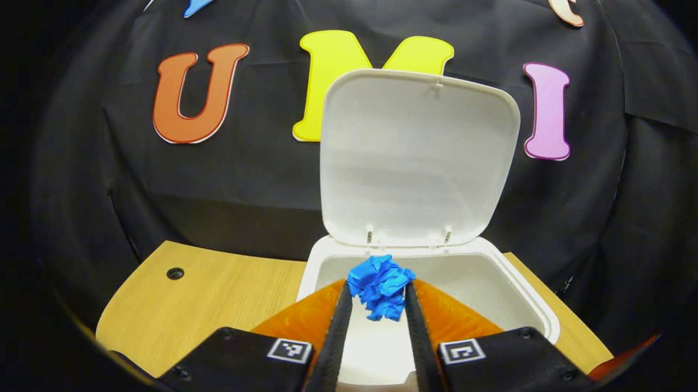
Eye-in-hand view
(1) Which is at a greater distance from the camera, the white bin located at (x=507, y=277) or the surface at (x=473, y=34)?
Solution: the surface at (x=473, y=34)
